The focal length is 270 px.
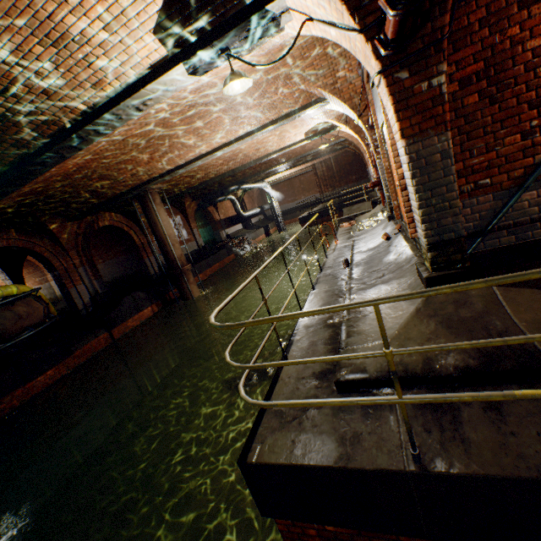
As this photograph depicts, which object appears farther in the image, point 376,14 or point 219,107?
point 219,107

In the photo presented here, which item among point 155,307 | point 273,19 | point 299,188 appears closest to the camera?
point 273,19

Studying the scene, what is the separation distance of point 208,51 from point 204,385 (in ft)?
43.3

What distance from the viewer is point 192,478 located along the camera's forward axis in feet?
28.9

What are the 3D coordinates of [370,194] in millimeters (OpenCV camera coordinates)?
(6365, -4807, 17188)

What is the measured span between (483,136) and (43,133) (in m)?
6.57

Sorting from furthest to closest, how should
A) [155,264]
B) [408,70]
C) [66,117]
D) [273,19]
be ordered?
[155,264] > [66,117] > [273,19] > [408,70]

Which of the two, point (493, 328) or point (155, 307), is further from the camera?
point (155, 307)

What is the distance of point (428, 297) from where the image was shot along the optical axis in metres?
3.37

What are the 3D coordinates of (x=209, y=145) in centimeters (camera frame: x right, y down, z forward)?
(-201, -409, 888)

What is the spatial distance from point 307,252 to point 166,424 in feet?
87.1

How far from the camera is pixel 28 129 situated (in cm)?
451

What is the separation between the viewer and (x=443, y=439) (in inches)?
81.1

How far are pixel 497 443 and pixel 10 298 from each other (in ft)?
33.7

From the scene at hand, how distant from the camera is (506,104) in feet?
9.37

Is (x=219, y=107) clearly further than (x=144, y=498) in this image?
No

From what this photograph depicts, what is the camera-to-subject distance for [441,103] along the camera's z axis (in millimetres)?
2840

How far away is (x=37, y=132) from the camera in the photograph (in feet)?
15.2

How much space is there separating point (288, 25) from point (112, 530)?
504 inches

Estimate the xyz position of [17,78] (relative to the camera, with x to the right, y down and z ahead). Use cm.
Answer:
(-331, -251, 353)

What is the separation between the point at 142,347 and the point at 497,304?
44.9 ft

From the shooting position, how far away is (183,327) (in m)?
16.0

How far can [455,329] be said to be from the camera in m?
2.94
